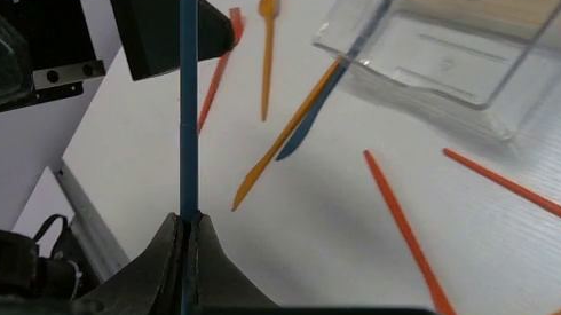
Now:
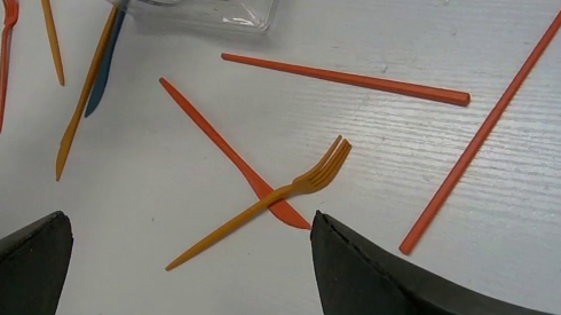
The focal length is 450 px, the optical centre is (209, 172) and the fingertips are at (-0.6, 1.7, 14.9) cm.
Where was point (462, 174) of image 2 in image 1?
out of view
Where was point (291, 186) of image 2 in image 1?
out of view
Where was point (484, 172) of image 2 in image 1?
out of view
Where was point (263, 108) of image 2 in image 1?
[478, 227]
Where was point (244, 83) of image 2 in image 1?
[462, 190]
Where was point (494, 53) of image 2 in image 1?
out of view
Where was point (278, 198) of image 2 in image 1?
out of view
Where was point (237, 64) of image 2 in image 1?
[460, 166]
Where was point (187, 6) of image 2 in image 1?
[422, 94]
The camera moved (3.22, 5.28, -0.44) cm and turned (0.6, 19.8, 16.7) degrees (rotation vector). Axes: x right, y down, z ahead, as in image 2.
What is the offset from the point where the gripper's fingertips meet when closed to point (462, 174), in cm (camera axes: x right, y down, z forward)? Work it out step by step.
Same point in image 1: out of view, so can't triangulate
Estimated depth ~ 27.5 cm
Right of the camera = (x - centre x) * depth / focal length = (462 - 209) * 27.5 / 450 = 15.5 cm
Down from the camera = (y - centre y) * depth / focal length = (174 - 172) * 27.5 / 450 = 0.1 cm
Offset = (right, down, depth) - fingertips = (15.5, 0.1, 27.5) - (-0.6, 1.7, 14.9) = (16.1, -1.6, 12.6) cm
Between the fingers? no
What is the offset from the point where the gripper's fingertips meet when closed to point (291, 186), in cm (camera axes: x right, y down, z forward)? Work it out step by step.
Same point in image 1: out of view, so can't triangulate
Estimated depth ~ 32.2 cm
Right of the camera = (x - centre x) * depth / focal length = (291 - 209) * 32.2 / 450 = 5.9 cm
Down from the camera = (y - centre y) * depth / focal length = (186 - 172) * 32.2 / 450 = 1.0 cm
Offset = (right, down, depth) - fingertips = (5.9, 1.0, 32.2) - (-0.6, 1.7, 14.9) = (6.5, -0.7, 17.3) cm
Between the fingers? no
